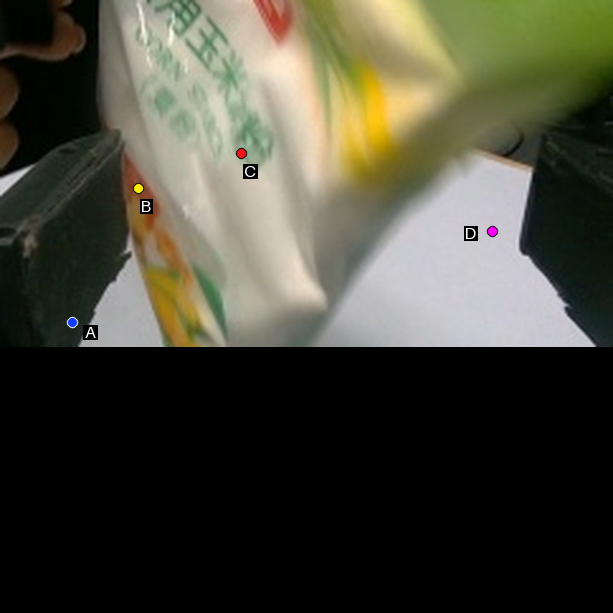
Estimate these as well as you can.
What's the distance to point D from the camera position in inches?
17.7 inches
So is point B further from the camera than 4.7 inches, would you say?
yes
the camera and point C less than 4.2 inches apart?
no
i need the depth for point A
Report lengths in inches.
3.1 inches
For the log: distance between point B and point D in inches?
13.7 inches
